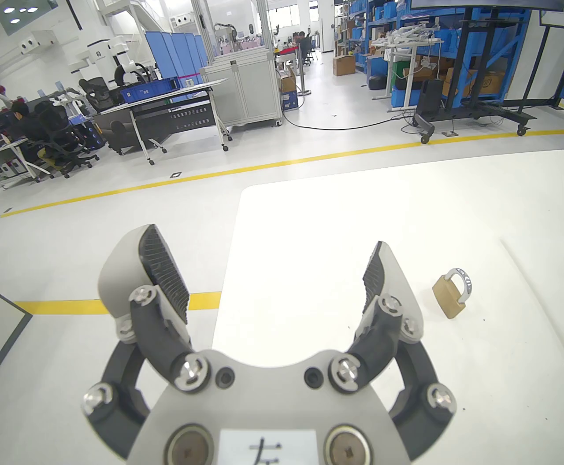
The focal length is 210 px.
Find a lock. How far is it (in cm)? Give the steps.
Pixel: (453, 293)
Edges: (443, 275), (464, 307)
Span in pixels = √((464 - 443)² + (307 - 275)²) = 38 px
Real span ≈ 4.3 cm
Distance = focal length × real span / span in pixels = 210 × 4.3 / 38 = 23.8 cm
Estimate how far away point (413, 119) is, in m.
2.328
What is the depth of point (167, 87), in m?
2.293
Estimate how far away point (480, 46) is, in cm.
190.8
